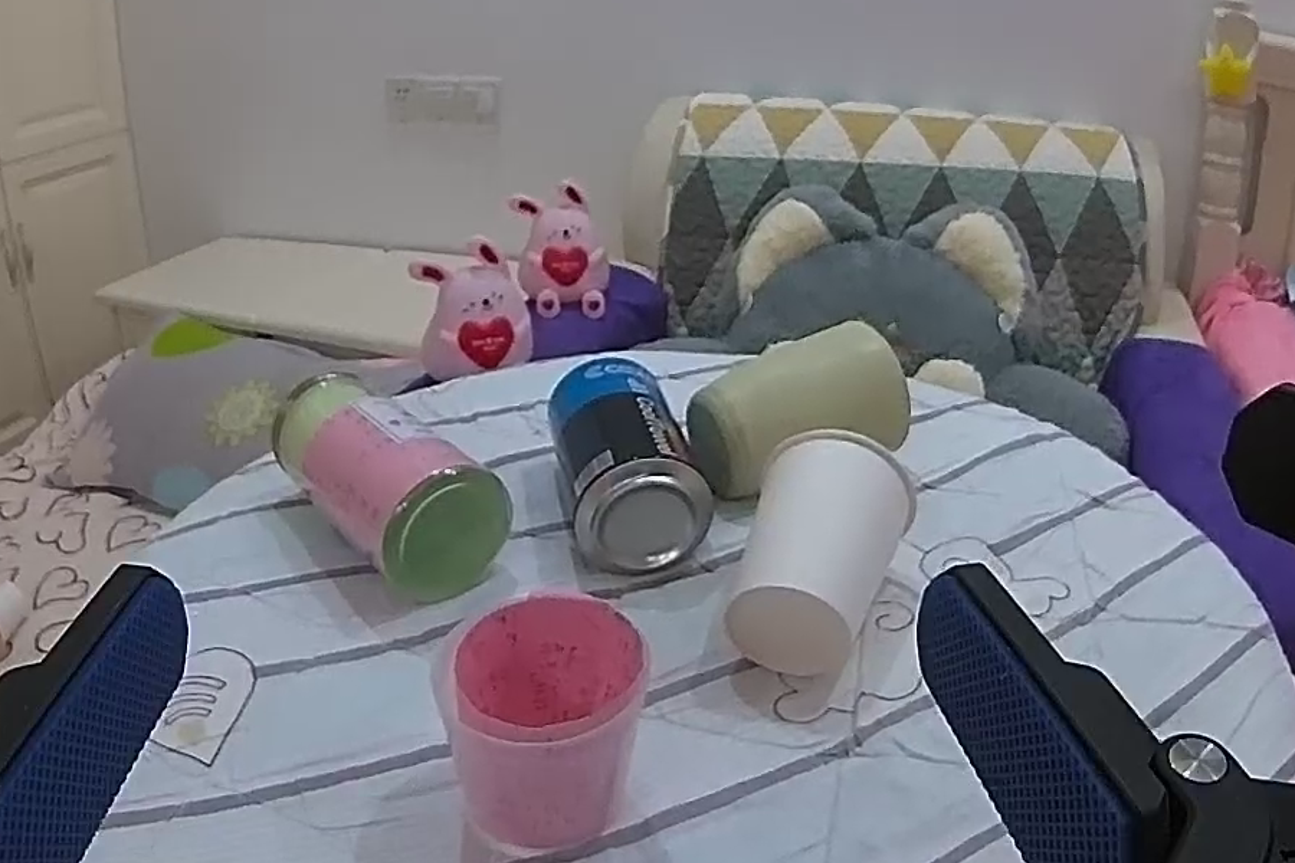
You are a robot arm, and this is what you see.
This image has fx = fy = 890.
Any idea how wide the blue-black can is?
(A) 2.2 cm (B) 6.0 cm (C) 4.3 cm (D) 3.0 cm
B
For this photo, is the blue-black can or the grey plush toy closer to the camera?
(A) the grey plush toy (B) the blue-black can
B
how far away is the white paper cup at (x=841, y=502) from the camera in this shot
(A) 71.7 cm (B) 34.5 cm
B
